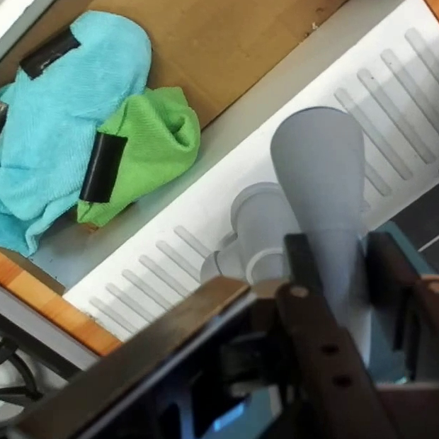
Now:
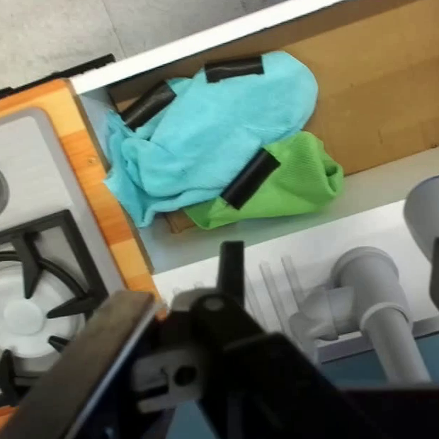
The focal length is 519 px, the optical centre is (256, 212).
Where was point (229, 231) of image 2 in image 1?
[122, 221]
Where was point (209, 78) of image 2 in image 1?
[31, 74]
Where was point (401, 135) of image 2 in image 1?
[263, 41]
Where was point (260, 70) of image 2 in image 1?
[75, 43]
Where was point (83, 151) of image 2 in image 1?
out of view
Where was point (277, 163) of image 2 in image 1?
[123, 139]
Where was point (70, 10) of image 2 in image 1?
out of view
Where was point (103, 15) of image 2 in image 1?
out of view
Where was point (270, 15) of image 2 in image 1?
out of view
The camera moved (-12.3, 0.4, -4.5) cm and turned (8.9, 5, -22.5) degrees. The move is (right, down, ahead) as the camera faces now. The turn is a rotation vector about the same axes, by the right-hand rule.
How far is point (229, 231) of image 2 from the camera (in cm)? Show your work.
Same point in image 1: (122, 221)
Lens distortion: small
Without the rotation = (122, 221) rotated by (-8.9, -5, 22.5) degrees = (64, 239)
Parallax in x = 64 - 229 = -165 px
Pixels from centre = 64 - 256 = -192 px
Depth = (focal length * move right - pixels from centre * move ahead) / parallax = (519 * (-12.3) - (-192) * (-4.5)) / (-165) = (-6383.7 - 864) / (-165) = -7247.7 / (-165) = 43.9 cm
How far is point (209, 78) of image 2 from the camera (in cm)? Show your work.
Same point in image 1: (31, 74)
Lens distortion: small
Without the rotation = (31, 74) rotated by (-8.9, -5, 22.5) degrees = (42, 69)
Parallax in x = 42 - 209 = -167 px
Pixels from centre = 42 - 256 = -214 px
Depth = (focal length * move right - pixels from centre * move ahead) / parallax = (519 * (-12.3) - (-214) * (-4.5)) / (-167) = (-6383.7 - 963) / (-167) = -7346.7 / (-167) = 44.0 cm
